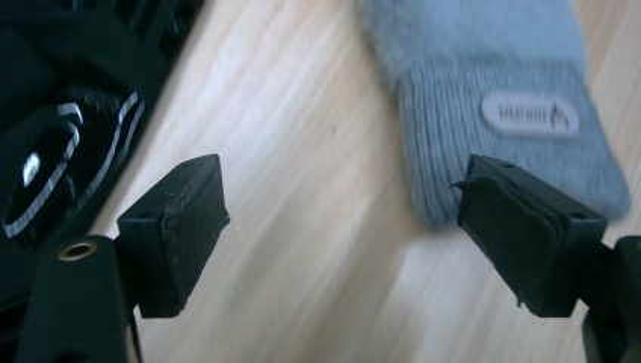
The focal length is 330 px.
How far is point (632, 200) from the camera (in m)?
0.146
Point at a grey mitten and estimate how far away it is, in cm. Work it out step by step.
Position in the image: (481, 59)
Edge pixels: (404, 133), (583, 82)
Size in pixels = √((583 - 404)² + (133 - 82)²) = 186 px
Real size ≈ 7.8 cm
Distance from the camera = focal length × real size / size in pixels = 330 × 7.8 / 186 = 13.8 cm
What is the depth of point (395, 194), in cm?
13.7
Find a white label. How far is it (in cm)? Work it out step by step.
Position in the image: (522, 114)
Edge pixels: (482, 112), (576, 116)
Size in pixels = √((576 - 482)² + (116 - 112)²) = 94 px
Real size ≈ 3.6 cm
Distance from the camera = focal length × real size / size in pixels = 330 × 3.6 / 94 = 12.6 cm
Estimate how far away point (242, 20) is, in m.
0.159
